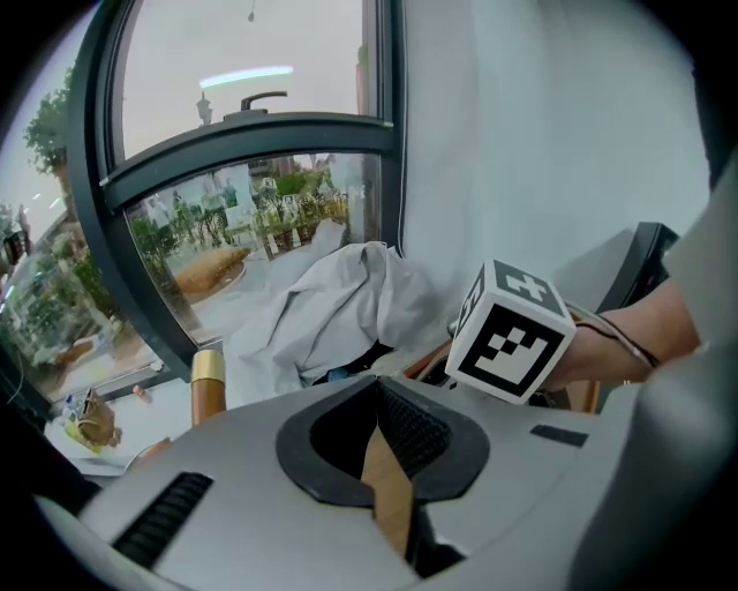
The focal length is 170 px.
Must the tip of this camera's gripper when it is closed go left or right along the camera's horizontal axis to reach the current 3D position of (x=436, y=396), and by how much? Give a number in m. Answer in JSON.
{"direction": "right", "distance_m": 0.025}

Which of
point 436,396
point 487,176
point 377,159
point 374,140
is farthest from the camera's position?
point 377,159

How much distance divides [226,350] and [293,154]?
669mm

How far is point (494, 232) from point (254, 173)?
2.374ft

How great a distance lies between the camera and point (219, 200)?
0.40 m

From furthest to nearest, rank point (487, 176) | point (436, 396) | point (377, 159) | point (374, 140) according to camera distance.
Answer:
1. point (377, 159)
2. point (374, 140)
3. point (487, 176)
4. point (436, 396)

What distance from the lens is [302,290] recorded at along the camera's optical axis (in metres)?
0.52

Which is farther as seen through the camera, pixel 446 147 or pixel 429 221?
pixel 429 221

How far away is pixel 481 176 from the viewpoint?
0.34 meters

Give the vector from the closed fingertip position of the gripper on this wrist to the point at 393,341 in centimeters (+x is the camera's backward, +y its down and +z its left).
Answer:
(-33.8, 7.5, -4.9)

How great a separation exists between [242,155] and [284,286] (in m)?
0.47

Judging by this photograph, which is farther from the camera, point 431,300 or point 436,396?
point 431,300

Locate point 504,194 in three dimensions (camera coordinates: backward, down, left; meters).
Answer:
(-0.349, -0.252, -0.339)

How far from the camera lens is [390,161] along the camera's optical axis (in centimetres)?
50.7

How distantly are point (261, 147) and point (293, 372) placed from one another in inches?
23.12

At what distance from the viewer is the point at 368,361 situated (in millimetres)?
511

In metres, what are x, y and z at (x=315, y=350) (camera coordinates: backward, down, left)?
(-0.458, 0.161, 0.158)

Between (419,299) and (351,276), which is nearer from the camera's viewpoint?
(419,299)

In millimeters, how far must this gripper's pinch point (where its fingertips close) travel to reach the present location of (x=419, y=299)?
373

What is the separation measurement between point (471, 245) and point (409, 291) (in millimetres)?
228

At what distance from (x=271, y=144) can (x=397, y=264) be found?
45.4 centimetres

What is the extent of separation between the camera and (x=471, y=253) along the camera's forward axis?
470 millimetres

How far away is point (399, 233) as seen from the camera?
622 millimetres

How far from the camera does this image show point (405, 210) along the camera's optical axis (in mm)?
576

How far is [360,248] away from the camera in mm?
480

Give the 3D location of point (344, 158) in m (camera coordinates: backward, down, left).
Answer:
(-0.517, -0.468, 0.098)

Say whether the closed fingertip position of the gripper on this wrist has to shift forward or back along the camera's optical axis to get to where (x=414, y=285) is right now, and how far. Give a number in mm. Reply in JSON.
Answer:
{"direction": "forward", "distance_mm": 356}
